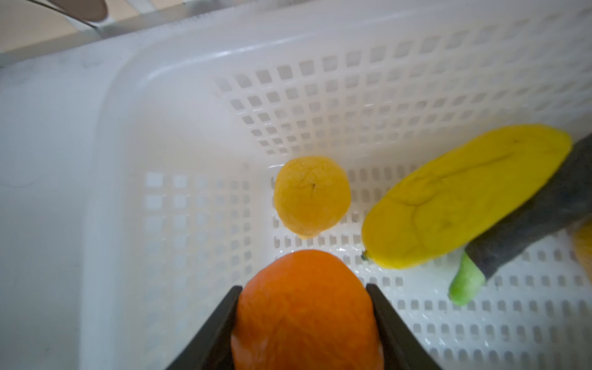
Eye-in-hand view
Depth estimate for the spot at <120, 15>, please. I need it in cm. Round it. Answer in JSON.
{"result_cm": 25}
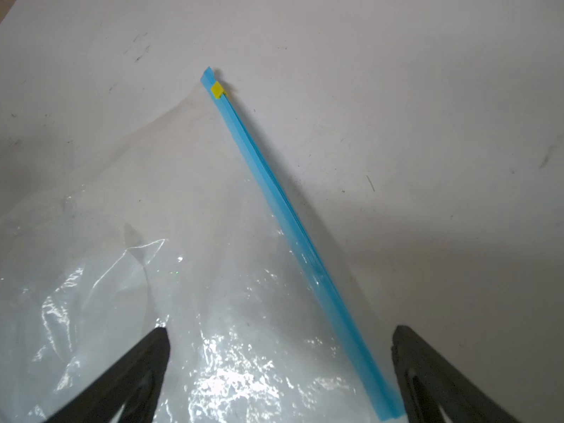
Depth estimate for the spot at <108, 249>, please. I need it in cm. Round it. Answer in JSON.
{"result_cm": 20}
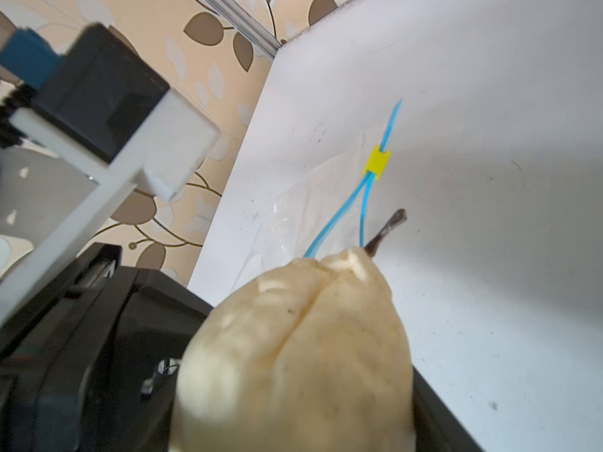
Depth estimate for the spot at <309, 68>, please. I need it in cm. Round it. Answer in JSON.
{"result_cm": 55}
